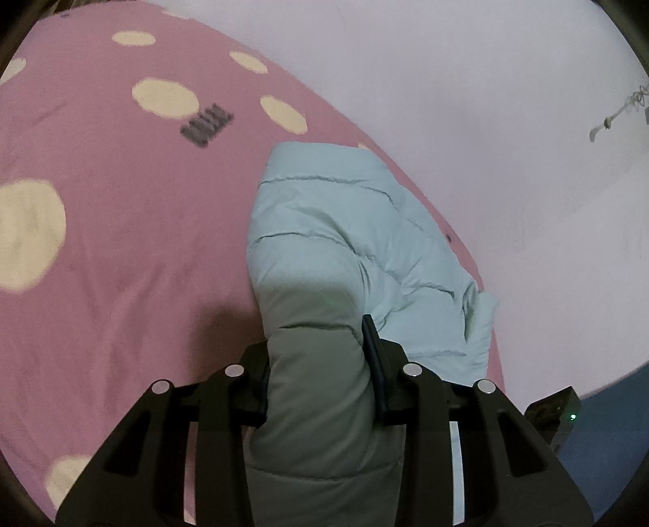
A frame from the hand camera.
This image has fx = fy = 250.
Question: Depth estimate for pixel [466, 83], please. In millimeters, please. Answer in JSON.
Answer: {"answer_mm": 476}

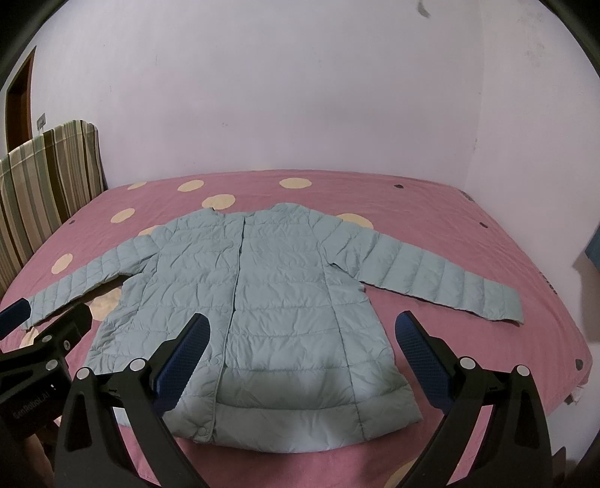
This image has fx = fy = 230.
Question: Depth estimate for pixel [221, 432], please. In millimeters, please. Answer in JSON.
Answer: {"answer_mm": 174}

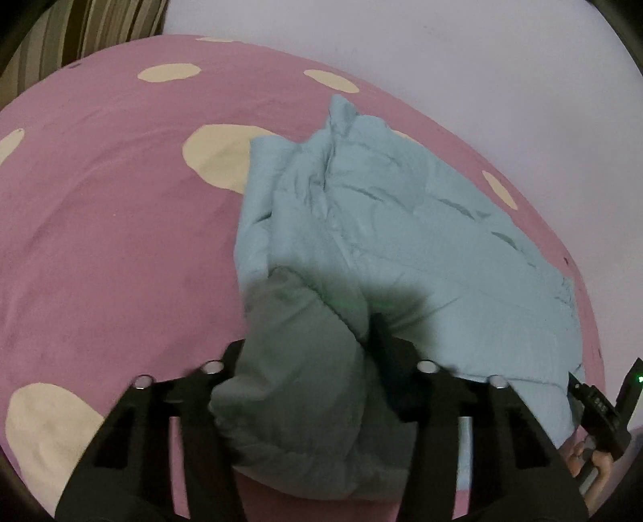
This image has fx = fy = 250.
Question: Depth estimate for pixel [523, 199], please. In millimeters, please. Answer in JSON.
Answer: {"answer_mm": 470}

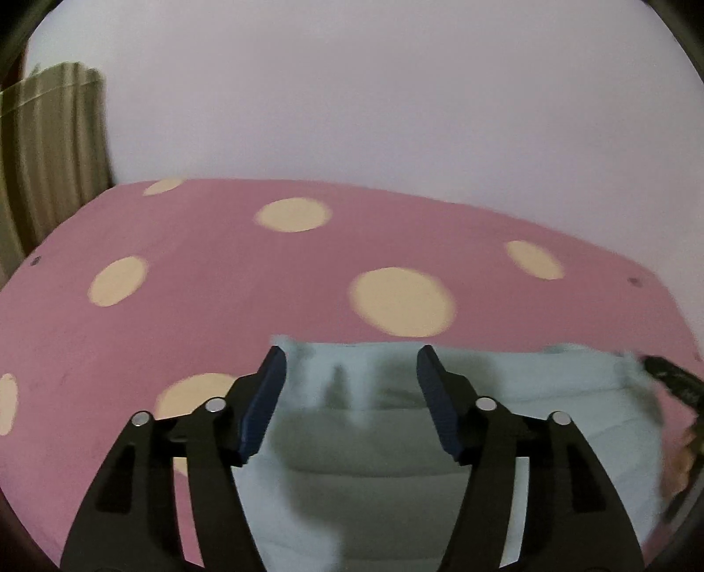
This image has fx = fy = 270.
Question: Depth estimate for pixel [570, 258], please. In millimeters, please. Answer in JSON.
Answer: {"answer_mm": 376}

